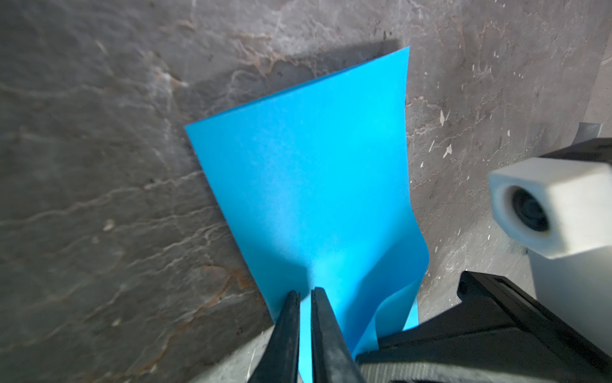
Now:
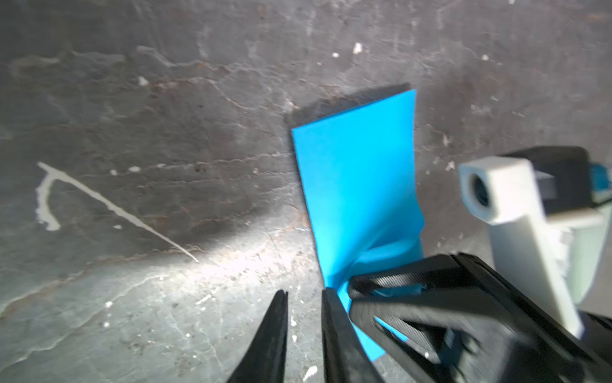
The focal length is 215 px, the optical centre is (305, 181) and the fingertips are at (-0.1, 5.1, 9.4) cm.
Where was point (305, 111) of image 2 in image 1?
[205, 92]
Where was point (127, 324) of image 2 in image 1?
out of view
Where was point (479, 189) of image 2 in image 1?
[525, 206]
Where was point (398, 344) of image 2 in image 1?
out of view
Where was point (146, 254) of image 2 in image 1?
out of view
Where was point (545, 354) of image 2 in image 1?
out of view
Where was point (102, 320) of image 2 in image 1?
out of view
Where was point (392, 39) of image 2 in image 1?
out of view
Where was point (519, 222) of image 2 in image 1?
[596, 252]
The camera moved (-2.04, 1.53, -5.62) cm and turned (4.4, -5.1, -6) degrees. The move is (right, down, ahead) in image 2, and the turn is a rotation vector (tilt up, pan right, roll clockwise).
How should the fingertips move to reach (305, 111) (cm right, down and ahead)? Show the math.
Match in image 1: (205, 92)
Lens distortion: small
With the camera's turn undone = (205, 92) rotated by (-4.4, 5.1, 6) degrees = (238, 105)
Disparity in x = 238 - 305 = -67 px
Pixels from centre = 238 - 305 = -67 px
Depth = (focal length * move right - pixels from centre * move ahead) / disparity = (215 * (-2.04) - (-67) * (-5.62)) / (-67) = (-438.6 - 376.54) / (-67) = -815.14 / (-67) = 12.2 cm
Right of the camera: about 0.0 cm
Down from the camera: about -3.7 cm
From the fingertips = (right, down, depth) - fingertips = (0.0, -3.7, 12.2) - (-0.1, 5.1, 9.4) = (0.1, -8.8, 2.8) cm
Between the fingers? no
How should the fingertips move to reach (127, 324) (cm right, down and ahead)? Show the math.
Match in image 1: out of view, so can't triangulate
Estimated depth: about 10.3 cm
Right of the camera: about -8.6 cm
Down from the camera: about 6.4 cm
From the fingertips = (right, down, depth) - fingertips = (-8.6, 6.4, 10.3) - (-0.1, 5.1, 9.4) = (-8.5, 1.3, 0.9) cm
Between the fingers? no
